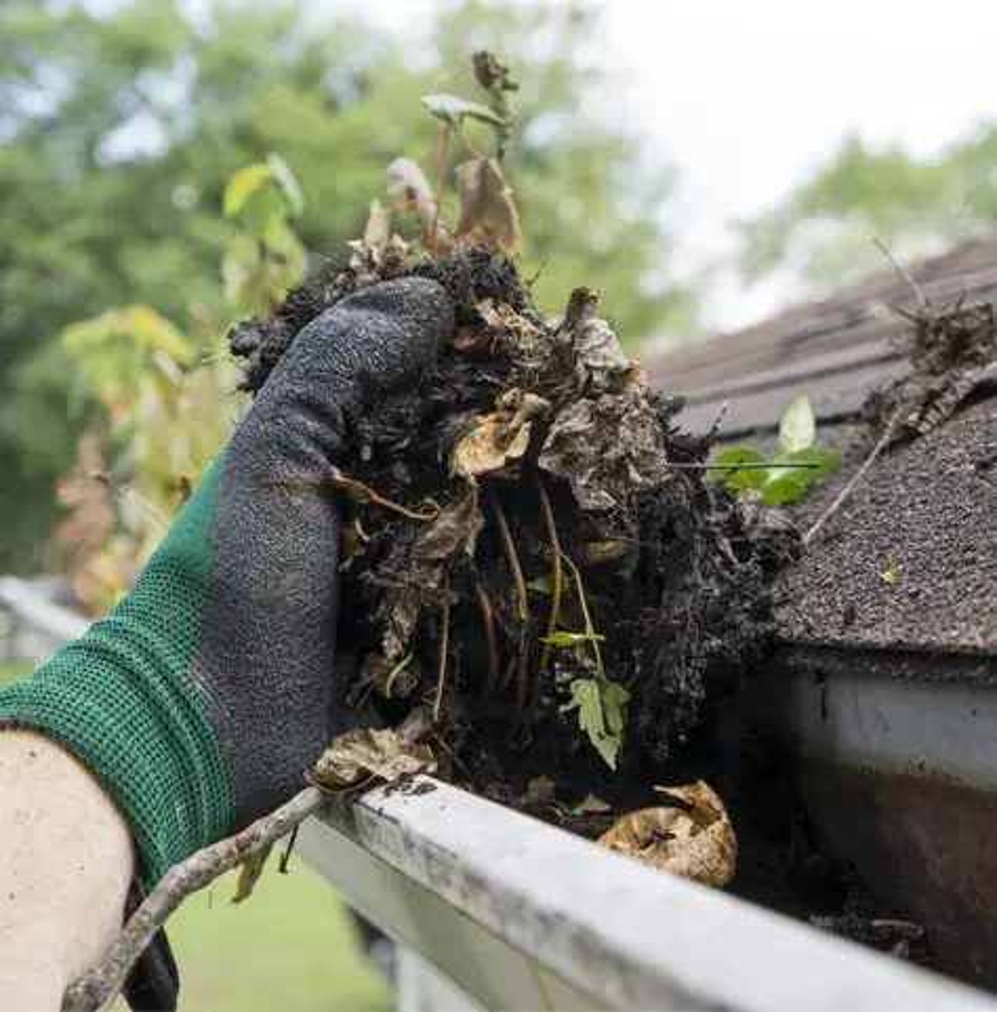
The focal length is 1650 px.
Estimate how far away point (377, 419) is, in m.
0.487
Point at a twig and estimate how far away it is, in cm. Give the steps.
Position in the image: (518, 594)
Edges: (493, 493), (522, 707)
Size in pixels = sqrt((522 - 493)^2 + (707 - 493)^2) = 216 px
Actual size: about 6.2 cm
Depth = focal length * actual size / size in pixels = 1650 * 6.2 / 216 = 47.4 cm
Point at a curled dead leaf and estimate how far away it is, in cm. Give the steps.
Position in the image: (680, 836)
Edges: (604, 834), (737, 844)
Size in pixels = sqrt((737 - 604)^2 + (844 - 834)^2) = 133 px
Actual size: about 3.5 cm
Depth = focal length * actual size / size in pixels = 1650 * 3.5 / 133 = 43.4 cm
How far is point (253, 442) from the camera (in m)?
0.480
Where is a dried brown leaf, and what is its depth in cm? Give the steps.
Position in the image: (430, 571)
Edges: (385, 657), (476, 489)
Size in pixels = sqrt((476 - 385)^2 + (657 - 489)^2) = 191 px
Actual size: about 5.4 cm
Depth = focal length * actual size / size in pixels = 1650 * 5.4 / 191 = 46.6 cm
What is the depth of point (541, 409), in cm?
46.9
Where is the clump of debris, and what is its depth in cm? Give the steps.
Position in the image: (535, 543)
Edges: (375, 249), (665, 775)
Size in pixels = sqrt((665 - 375)^2 + (775 - 249)^2) = 601 px
Actual size: about 17.4 cm
Depth = focal length * actual size / size in pixels = 1650 * 17.4 / 601 = 47.8 cm
